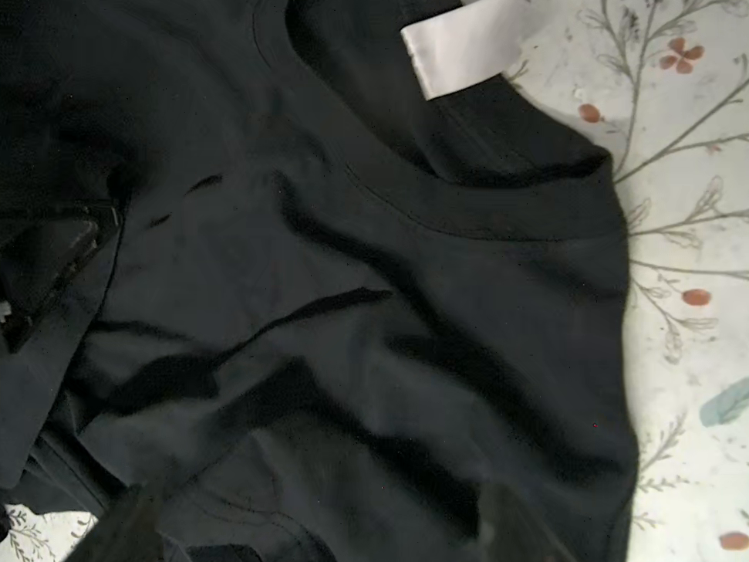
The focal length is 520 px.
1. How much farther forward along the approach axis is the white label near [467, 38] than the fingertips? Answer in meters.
0.156
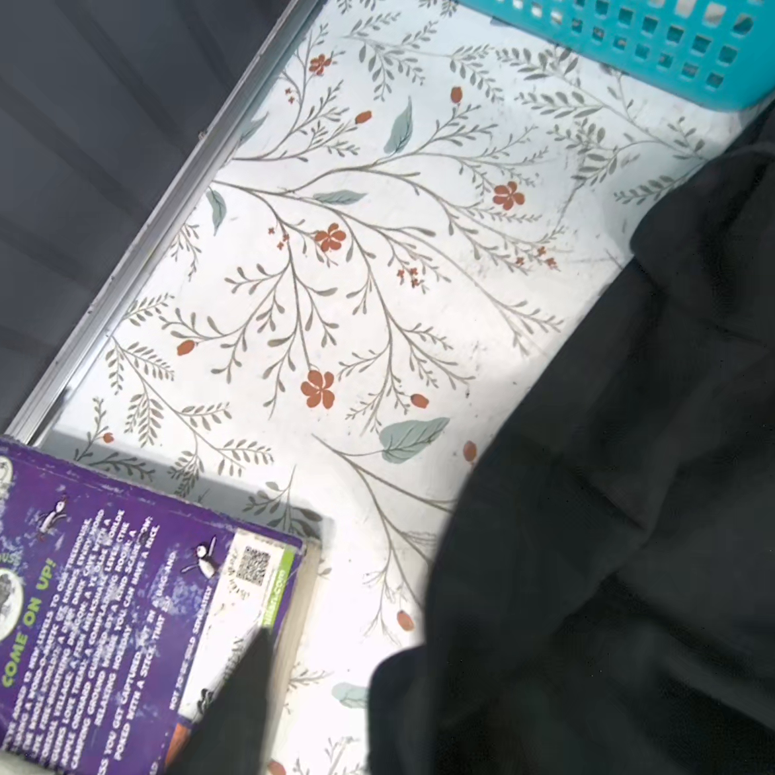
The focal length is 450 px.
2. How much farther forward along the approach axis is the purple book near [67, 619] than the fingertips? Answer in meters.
0.072
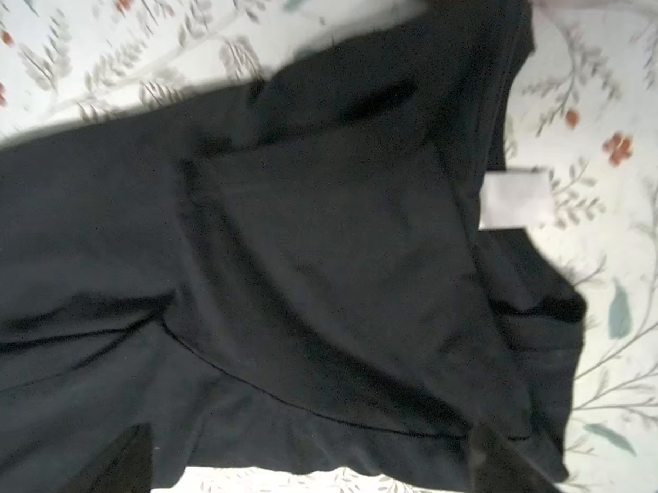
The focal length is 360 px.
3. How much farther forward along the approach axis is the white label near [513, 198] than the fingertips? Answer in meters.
0.145
